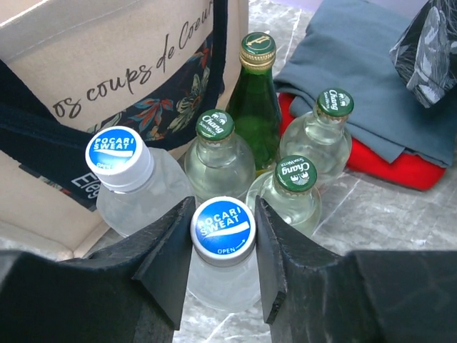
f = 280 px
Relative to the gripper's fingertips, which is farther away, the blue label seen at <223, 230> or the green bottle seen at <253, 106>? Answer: The green bottle
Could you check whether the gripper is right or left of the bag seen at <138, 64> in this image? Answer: Right
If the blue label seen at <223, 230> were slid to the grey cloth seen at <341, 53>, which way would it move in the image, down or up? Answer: Up
